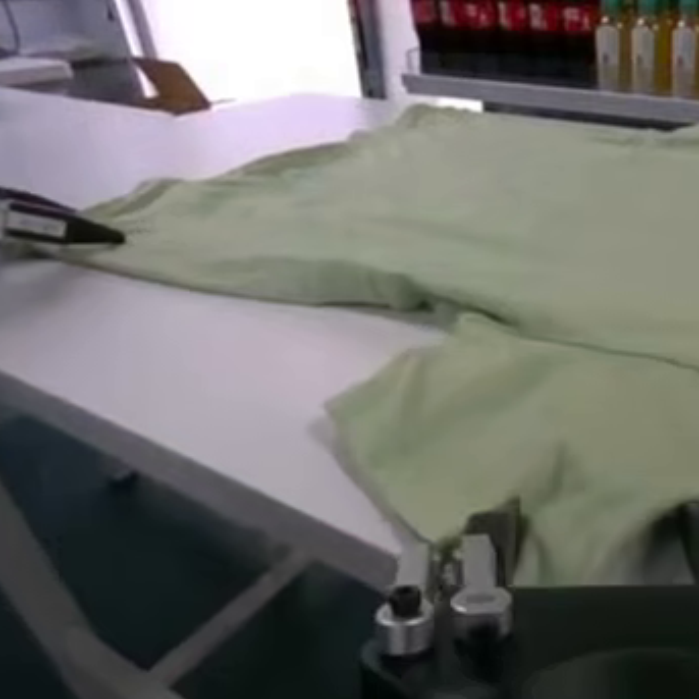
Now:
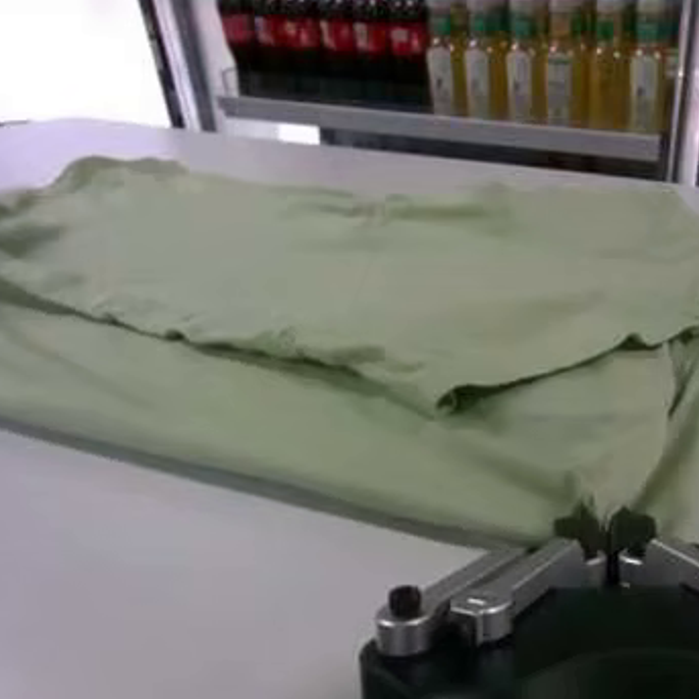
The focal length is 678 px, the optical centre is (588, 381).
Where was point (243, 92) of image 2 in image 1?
[424, 70]
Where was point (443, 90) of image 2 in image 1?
[609, 67]
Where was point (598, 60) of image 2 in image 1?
out of view
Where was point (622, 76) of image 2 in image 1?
out of view
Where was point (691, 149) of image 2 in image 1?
out of view
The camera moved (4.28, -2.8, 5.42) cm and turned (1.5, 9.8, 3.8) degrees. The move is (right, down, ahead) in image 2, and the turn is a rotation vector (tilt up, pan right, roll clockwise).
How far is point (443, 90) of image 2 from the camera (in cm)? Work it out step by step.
Match in image 1: (609, 67)
Lens distortion: small
Corrected for the turn = (609, 67) rotated by (-1.5, -9.8, -3.8) degrees = (473, 88)
Disparity in x = 473 - 443 = 30 px
Pixels from centre = 473 - 588 = -115 px
Depth = (focal length * move right - pixels from centre * move ahead) / disparity = (678 * 4.28 - (-115) * 5.42) / 30 = (2901.84 - (-623.3)) / 30 = 3525.14 / 30 = 117.5 cm
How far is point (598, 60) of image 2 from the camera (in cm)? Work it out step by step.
Match in image 1: out of view, so can't triangulate
Depth by eye ~ 109.5 cm
